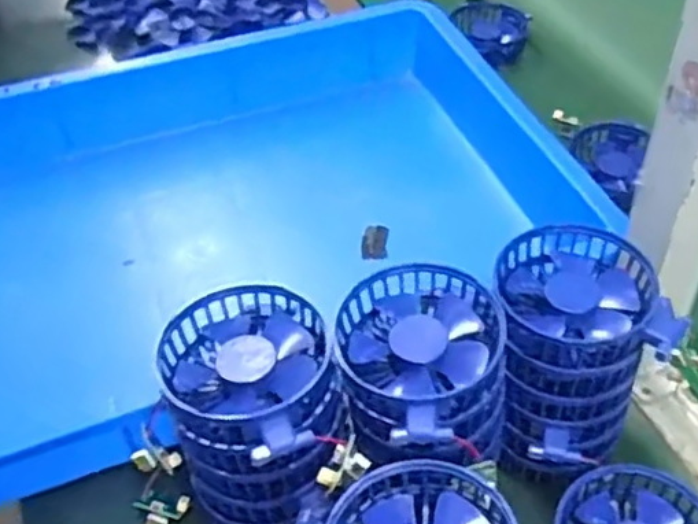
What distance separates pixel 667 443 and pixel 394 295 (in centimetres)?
22.5

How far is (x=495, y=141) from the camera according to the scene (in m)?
0.738

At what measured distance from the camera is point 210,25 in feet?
2.918

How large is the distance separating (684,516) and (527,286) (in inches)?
6.30

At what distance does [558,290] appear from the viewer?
45.3cm

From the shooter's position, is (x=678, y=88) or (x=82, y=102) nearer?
(x=678, y=88)

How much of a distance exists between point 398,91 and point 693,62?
41.5 centimetres

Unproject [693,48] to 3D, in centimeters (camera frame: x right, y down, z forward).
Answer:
(18.0, -11.2, 41.6)

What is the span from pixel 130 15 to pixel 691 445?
28.42 inches

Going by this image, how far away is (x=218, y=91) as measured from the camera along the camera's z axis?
30.76 inches

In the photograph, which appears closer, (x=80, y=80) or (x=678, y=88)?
(x=678, y=88)

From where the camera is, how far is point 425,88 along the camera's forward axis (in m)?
0.800

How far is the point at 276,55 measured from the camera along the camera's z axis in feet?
2.594

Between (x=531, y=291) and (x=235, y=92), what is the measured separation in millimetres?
432

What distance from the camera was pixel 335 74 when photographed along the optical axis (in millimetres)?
807

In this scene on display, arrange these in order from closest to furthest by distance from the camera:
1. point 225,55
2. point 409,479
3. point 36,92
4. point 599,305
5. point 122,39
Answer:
point 409,479 → point 599,305 → point 36,92 → point 225,55 → point 122,39

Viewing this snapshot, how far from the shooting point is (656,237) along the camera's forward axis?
0.477m

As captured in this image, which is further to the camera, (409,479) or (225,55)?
(225,55)

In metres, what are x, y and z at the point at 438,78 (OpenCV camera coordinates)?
(0.087, -0.179, 0.792)

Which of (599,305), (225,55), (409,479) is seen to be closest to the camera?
(409,479)

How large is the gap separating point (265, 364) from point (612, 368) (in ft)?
0.608

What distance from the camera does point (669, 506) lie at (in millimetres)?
457

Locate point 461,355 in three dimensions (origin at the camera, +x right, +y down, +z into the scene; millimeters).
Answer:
(60, 50, 431)
